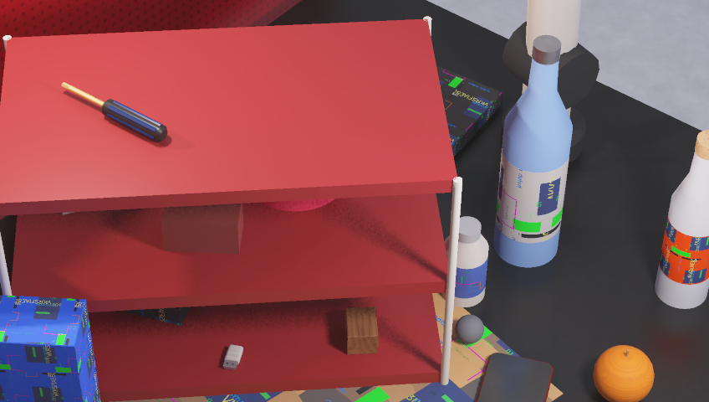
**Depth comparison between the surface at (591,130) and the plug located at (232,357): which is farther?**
the surface at (591,130)

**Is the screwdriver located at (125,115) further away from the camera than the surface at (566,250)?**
no

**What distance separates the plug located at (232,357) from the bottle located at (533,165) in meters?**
0.39m

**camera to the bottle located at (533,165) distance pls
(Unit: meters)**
1.89m

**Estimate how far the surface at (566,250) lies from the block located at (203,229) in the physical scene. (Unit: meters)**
0.48m

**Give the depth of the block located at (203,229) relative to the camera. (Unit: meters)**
1.76m

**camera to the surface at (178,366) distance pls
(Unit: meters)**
1.86m

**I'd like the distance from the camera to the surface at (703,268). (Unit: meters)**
1.91m

